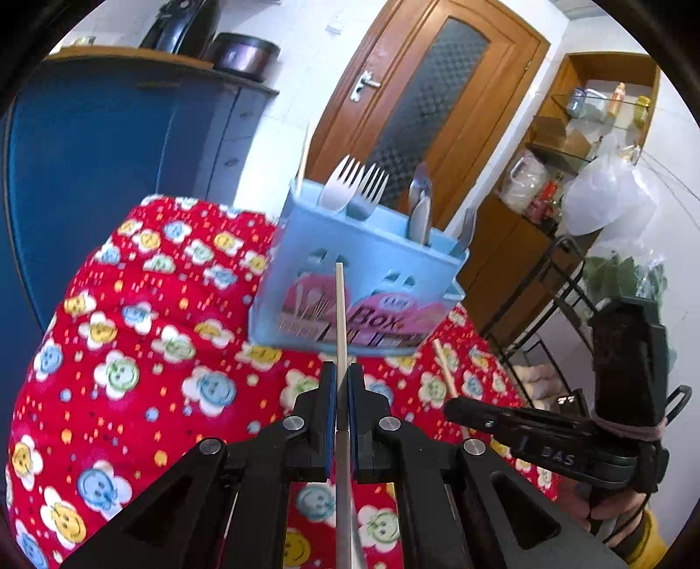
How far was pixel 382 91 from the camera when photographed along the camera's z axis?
1015 millimetres

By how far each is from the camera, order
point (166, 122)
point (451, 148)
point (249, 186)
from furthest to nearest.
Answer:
point (249, 186)
point (451, 148)
point (166, 122)

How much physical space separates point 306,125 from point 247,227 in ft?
3.566

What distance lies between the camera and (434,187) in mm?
1309

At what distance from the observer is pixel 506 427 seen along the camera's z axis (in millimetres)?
132

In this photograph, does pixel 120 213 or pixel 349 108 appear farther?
pixel 349 108

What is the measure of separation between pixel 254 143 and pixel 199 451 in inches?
57.93

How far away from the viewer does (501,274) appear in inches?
37.54

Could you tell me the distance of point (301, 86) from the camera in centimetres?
100.5

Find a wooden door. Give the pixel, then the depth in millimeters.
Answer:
[429,87], 983 millimeters

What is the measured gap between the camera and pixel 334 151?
121.6cm

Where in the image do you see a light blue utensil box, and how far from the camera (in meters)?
(363,280), 0.202 meters

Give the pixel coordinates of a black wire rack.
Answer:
(555, 284)

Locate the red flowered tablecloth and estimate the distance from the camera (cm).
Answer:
(144, 349), 16.8 cm

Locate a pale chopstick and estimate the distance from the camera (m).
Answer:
(341, 315), 0.154 m

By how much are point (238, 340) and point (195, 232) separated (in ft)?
0.593

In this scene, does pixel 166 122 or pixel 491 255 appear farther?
pixel 491 255

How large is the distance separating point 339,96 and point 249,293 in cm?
123.3

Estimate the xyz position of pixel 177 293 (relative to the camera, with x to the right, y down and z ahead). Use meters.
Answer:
(-0.166, -0.007, 0.232)

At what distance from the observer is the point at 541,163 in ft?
2.981

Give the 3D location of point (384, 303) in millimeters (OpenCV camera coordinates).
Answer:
(33, 3, 220)

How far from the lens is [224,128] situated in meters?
0.787
